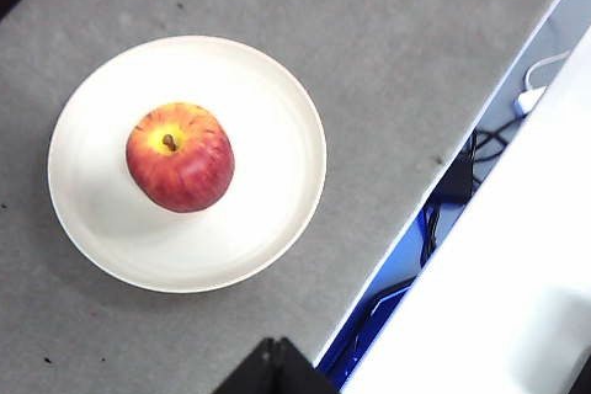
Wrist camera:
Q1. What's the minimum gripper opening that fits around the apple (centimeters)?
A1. 7.3 centimeters.

